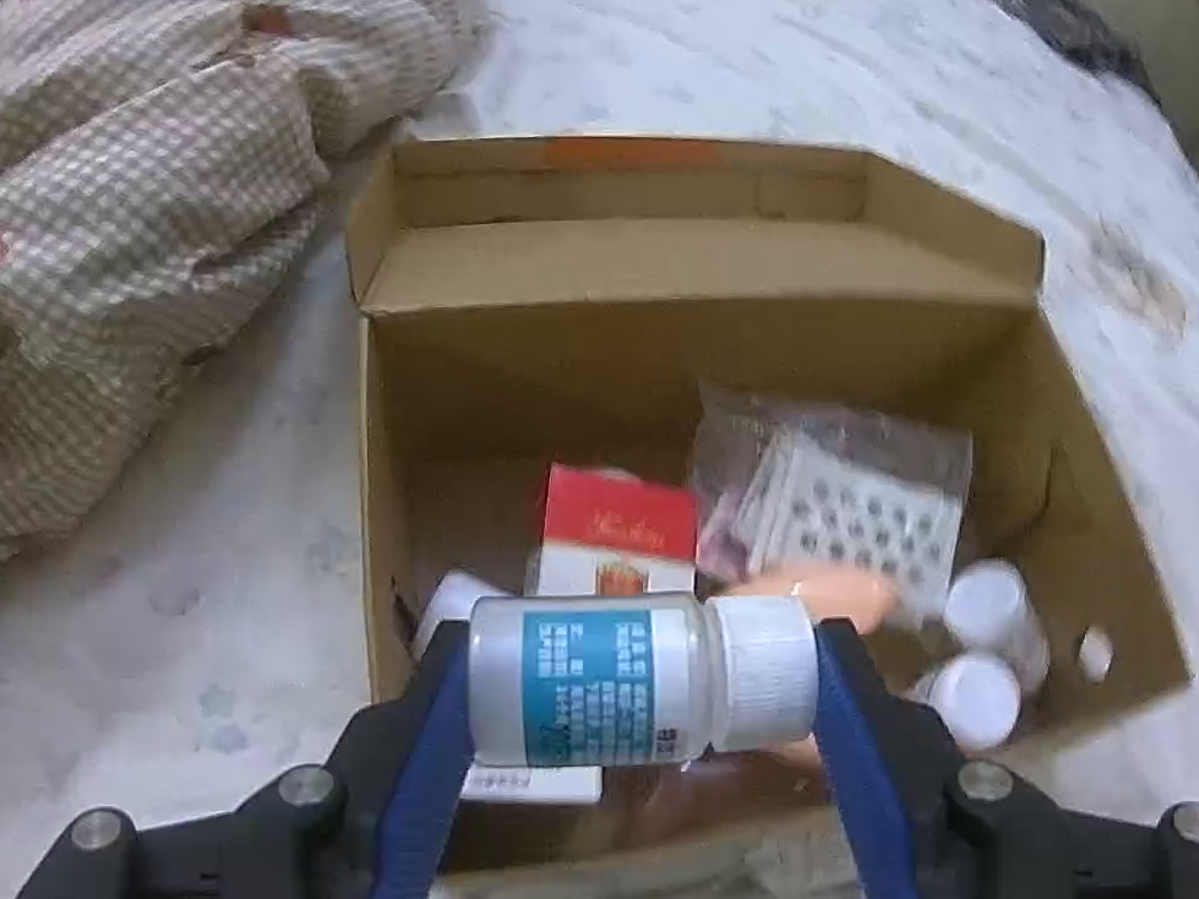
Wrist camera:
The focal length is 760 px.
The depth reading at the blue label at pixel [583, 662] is 11.4 centimetres.
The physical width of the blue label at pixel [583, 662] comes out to 2.0 centimetres.
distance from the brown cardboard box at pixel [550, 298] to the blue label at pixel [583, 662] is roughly 16.4 centimetres
